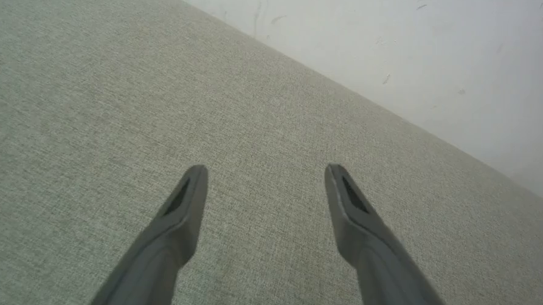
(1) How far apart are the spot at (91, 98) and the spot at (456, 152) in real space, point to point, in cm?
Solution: Roughly 38.8 cm in a straight line.
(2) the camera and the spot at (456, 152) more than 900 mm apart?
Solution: Nope.
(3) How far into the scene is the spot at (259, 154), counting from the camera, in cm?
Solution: Around 23.7 cm.
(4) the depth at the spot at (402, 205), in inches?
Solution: Its depth is about 10.1 in.
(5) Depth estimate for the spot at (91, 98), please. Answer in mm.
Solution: Around 216 mm.
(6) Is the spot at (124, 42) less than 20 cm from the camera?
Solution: Nope.
